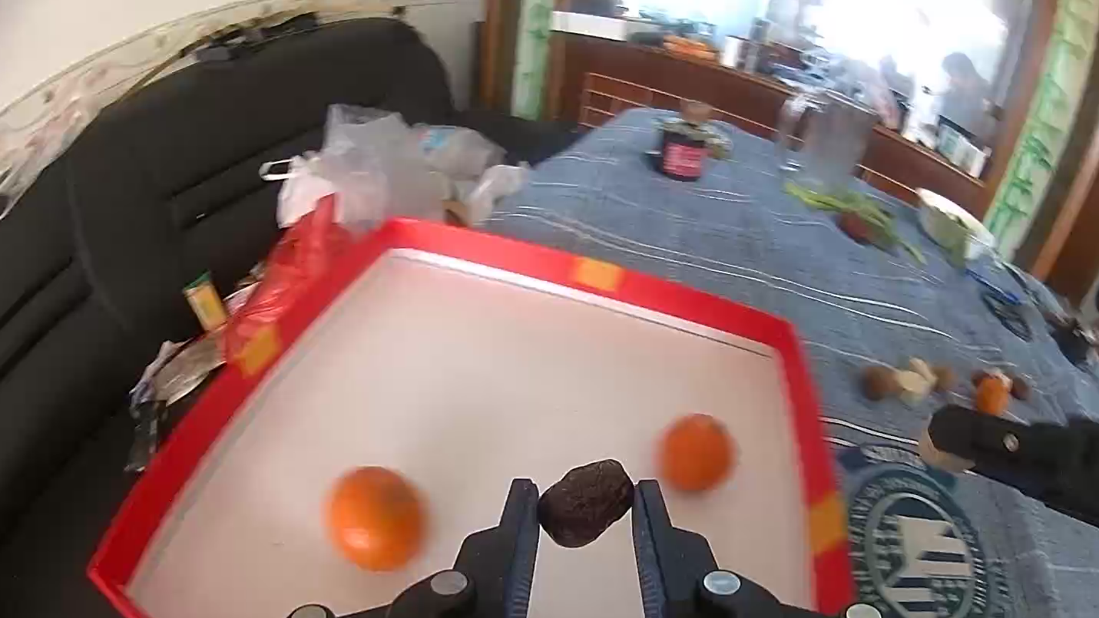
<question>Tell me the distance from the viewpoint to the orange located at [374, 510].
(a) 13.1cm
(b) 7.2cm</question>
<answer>a</answer>
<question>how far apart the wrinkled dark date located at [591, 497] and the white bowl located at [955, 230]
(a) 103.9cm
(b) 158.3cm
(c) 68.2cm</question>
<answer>c</answer>
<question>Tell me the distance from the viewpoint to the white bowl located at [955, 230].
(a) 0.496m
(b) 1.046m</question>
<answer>a</answer>
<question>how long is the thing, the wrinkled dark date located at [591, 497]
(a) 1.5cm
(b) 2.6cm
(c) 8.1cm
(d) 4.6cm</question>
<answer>b</answer>
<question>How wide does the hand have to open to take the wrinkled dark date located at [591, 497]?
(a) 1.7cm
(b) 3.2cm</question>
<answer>a</answer>
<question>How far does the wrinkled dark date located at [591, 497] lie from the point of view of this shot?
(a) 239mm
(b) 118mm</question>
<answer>b</answer>
